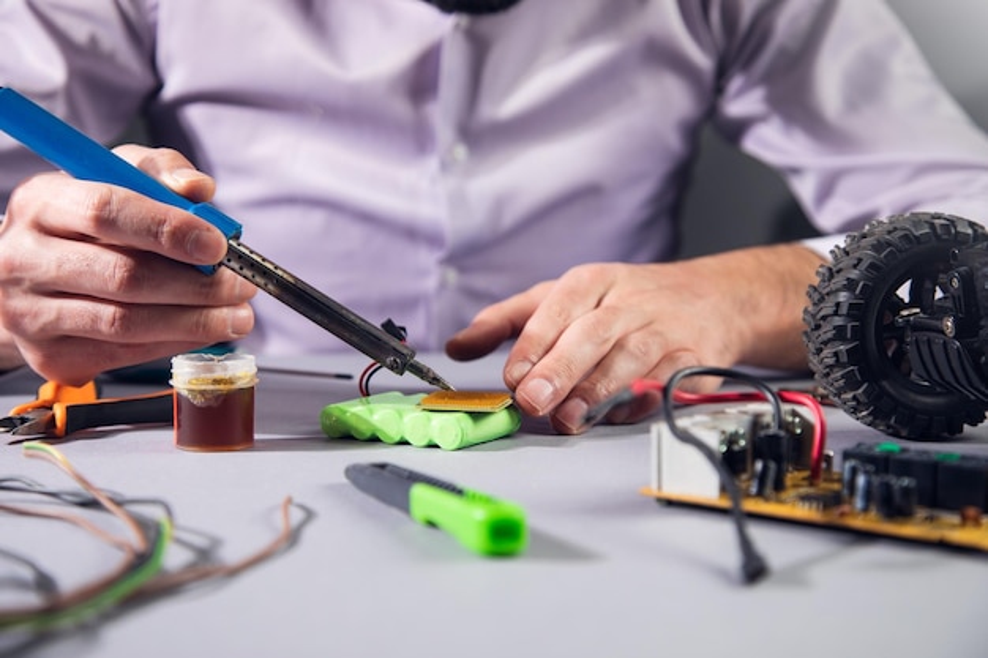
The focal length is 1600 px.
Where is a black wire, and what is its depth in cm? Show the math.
Location: (715, 459)
Endpoints: (703, 366), (755, 581)
Size in the image = sqrt((755 - 703)^2 + (581 - 366)^2) = 221 px
Real size: about 6.5 cm
Distance = focal length * real size / size in the image = 1600 * 6.5 / 221 = 47.1 cm
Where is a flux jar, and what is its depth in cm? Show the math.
Location: (213, 401)
Endpoints: (213, 355), (215, 450)
Size in the image = sqrt((215 - 213)^2 + (450 - 355)^2) = 95 px
Real size: about 3.6 cm
Distance = focal length * real size / size in the image = 1600 * 3.6 / 95 = 60.6 cm
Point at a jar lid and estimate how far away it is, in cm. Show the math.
Location: (213, 371)
Endpoints: (172, 371), (256, 371)
Size in the image = 256 - 172 = 84 px
Real size: about 3.2 cm
Distance = focal length * real size / size in the image = 1600 * 3.2 / 84 = 61.0 cm
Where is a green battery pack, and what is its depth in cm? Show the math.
Location: (415, 422)
Endpoints: (319, 417), (518, 426)
Size in the image = sqrt((518 - 319)^2 + (426 - 417)^2) = 199 px
Real size: about 7.8 cm
Distance = focal length * real size / size in the image = 1600 * 7.8 / 199 = 62.7 cm
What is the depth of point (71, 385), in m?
0.70
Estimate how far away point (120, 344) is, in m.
0.69
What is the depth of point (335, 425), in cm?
63.9
